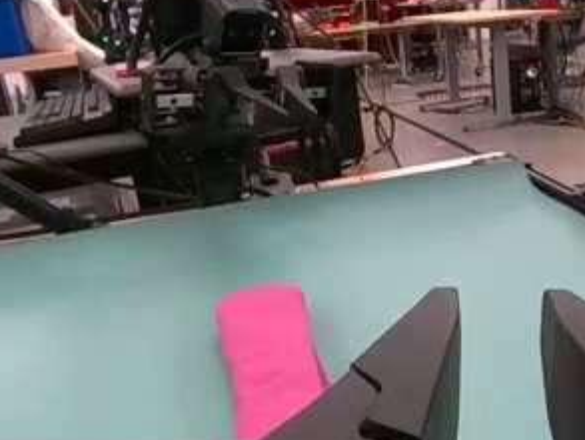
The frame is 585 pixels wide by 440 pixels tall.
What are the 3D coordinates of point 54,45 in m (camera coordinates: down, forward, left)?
(-0.476, 1.915, 0.626)

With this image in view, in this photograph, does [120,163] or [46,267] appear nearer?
[46,267]

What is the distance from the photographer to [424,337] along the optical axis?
8.3 cm

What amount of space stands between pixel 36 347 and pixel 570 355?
526 millimetres

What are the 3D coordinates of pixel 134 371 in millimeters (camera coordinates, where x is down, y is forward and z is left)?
(106, 490, 107)

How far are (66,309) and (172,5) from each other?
0.278 meters

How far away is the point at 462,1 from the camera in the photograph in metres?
4.404

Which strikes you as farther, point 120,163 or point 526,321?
point 120,163

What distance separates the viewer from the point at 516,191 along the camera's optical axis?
26.21 inches

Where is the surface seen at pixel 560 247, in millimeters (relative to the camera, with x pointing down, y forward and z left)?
(24, 524, -229)

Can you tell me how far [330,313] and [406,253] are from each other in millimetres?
110

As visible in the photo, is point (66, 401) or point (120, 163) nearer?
point (66, 401)

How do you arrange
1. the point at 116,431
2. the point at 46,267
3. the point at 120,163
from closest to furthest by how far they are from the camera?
1. the point at 116,431
2. the point at 46,267
3. the point at 120,163

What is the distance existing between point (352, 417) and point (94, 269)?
639 mm

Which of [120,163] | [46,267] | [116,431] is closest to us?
[116,431]

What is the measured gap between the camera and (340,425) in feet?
0.207

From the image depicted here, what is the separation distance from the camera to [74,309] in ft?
1.979

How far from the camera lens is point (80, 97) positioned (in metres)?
1.234

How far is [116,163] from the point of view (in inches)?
38.00

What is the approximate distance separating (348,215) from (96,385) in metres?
0.306

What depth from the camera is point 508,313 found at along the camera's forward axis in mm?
447

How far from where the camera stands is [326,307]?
1.708ft

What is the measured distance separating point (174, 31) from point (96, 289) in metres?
0.242
